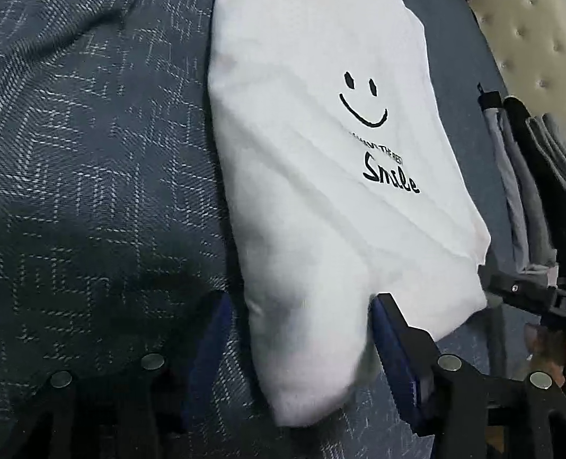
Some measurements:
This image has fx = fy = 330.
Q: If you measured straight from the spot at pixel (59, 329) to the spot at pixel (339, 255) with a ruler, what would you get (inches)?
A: 3.8 inches
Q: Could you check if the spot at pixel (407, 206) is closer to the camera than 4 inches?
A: No
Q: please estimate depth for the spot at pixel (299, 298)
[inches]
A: 4.1 inches
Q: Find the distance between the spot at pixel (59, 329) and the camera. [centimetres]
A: 7.4 centimetres
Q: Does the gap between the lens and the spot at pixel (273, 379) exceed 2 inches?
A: Yes
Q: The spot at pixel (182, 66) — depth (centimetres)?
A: 12.5 centimetres
